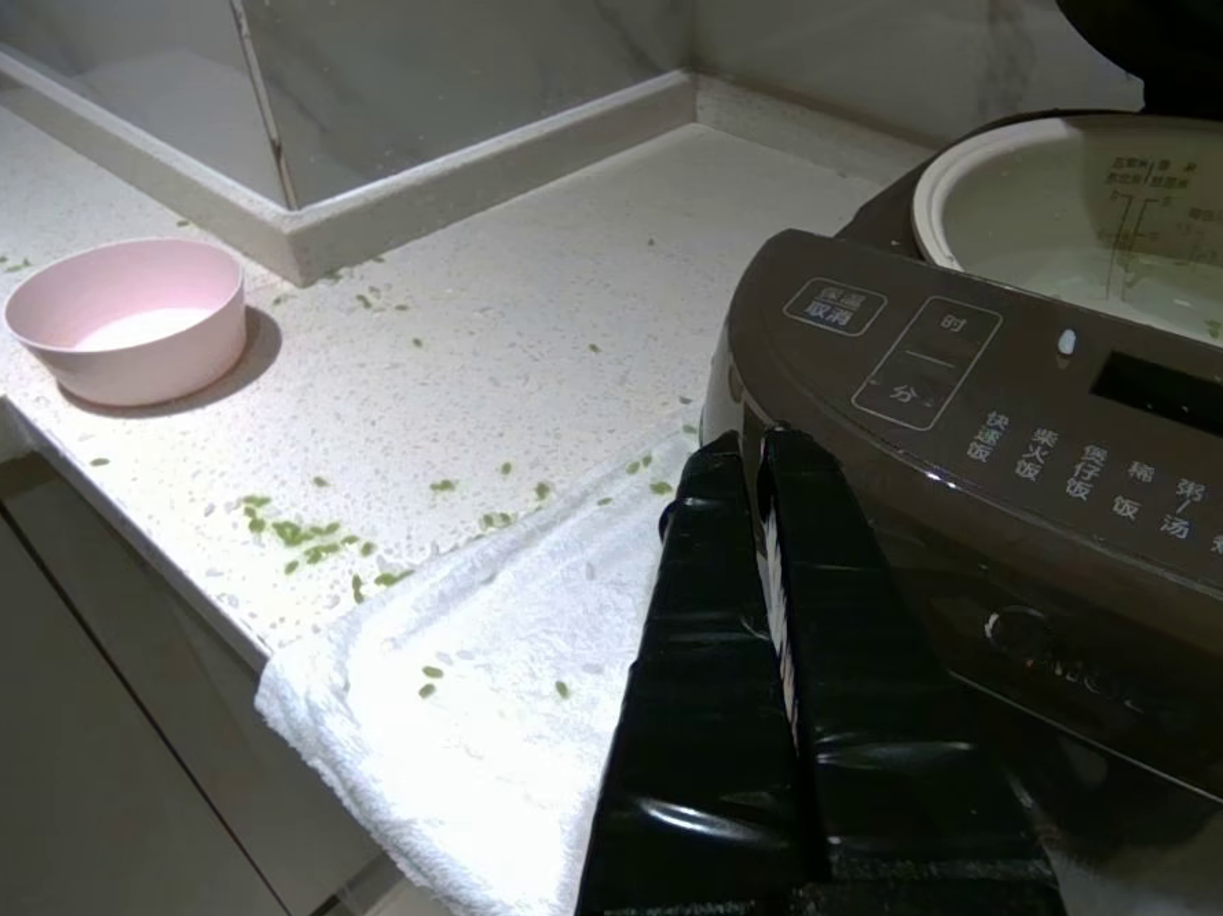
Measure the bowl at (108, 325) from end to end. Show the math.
Real size ≈ 12.1 cm
Opposite edges: (13, 333), (244, 314)
Size in pixels = √((244 - 13)² + (333 - 314)²) = 232 px
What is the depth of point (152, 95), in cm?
60.4
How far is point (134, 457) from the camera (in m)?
0.459
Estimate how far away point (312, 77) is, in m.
0.535
